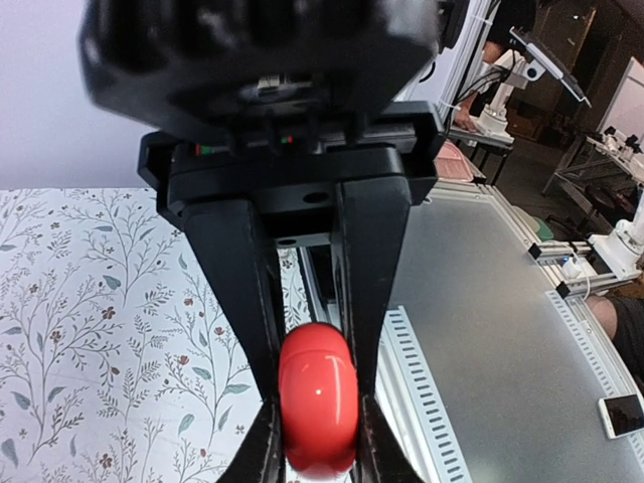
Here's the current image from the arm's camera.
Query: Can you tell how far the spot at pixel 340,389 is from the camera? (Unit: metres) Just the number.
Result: 0.078
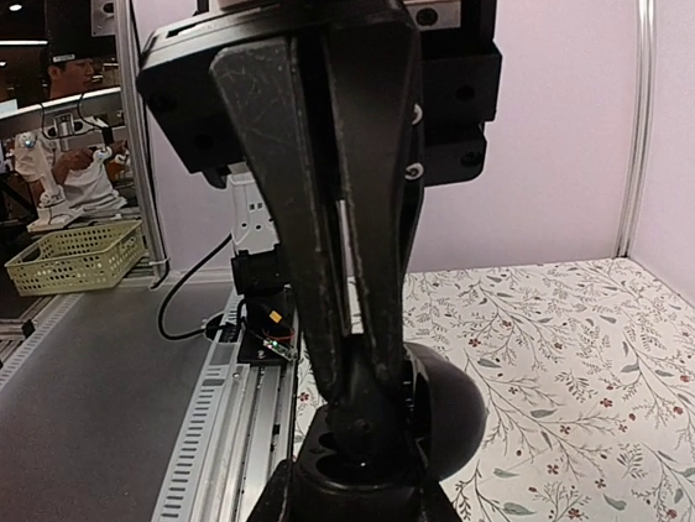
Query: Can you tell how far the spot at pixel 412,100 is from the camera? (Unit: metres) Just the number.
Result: 0.080
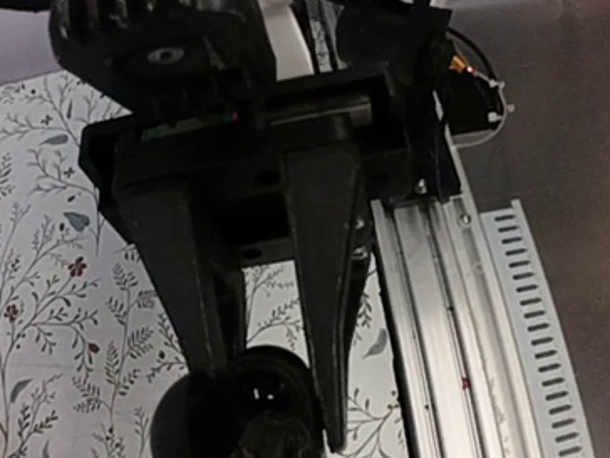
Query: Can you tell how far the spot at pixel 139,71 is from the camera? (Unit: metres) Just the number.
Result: 0.103
